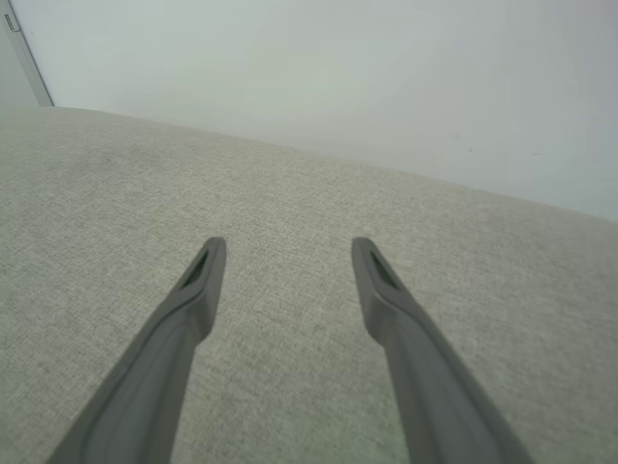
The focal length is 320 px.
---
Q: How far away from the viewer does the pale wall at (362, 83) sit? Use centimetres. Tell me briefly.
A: Roughly 42.5 centimetres.
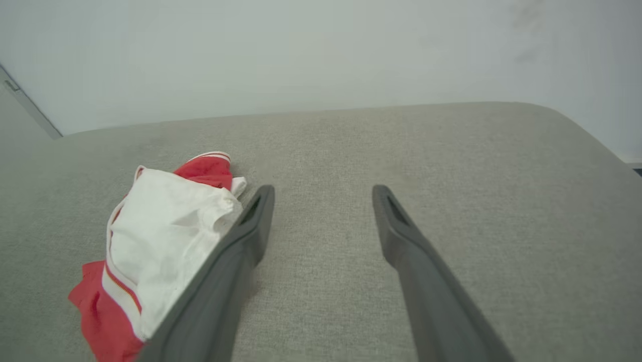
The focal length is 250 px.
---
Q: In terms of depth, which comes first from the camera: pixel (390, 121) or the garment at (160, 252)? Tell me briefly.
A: The garment at (160, 252), by the look of it.
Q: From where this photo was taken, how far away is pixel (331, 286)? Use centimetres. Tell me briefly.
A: Roughly 20.1 centimetres.
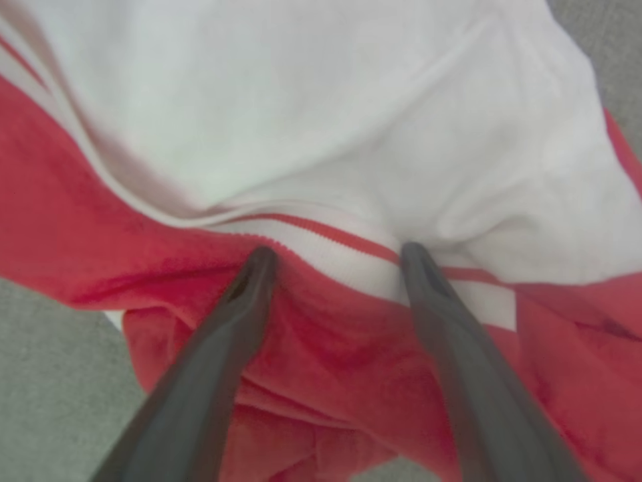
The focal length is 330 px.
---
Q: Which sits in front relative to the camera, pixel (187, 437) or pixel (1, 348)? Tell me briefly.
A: Looks like pixel (187, 437).
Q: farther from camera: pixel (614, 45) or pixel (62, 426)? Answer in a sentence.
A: Pixel (62, 426) is further.
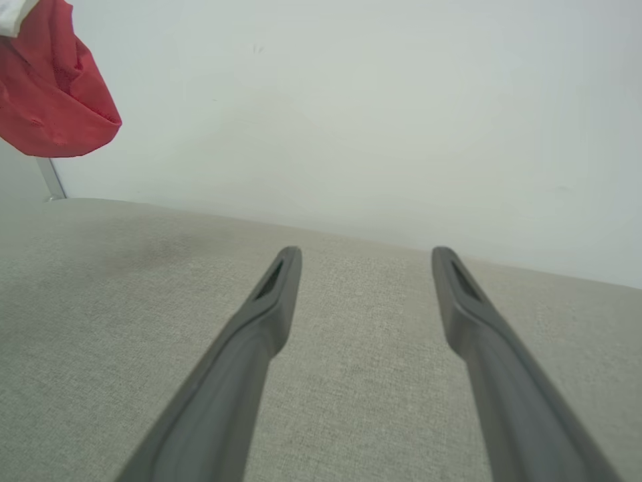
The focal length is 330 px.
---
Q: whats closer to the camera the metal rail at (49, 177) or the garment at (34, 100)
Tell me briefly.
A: Looks like the garment.
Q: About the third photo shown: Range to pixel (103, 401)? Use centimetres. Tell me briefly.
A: Estimated at 12.3 centimetres.
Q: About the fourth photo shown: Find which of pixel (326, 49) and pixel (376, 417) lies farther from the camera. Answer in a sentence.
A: It would be pixel (326, 49).
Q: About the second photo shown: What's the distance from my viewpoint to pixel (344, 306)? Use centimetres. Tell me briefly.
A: 19.1 centimetres or so.
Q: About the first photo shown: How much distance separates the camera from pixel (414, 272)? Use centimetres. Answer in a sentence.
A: I'd estimate 17.5 centimetres.
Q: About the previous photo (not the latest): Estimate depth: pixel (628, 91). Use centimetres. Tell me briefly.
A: 9.0 centimetres, roughly.
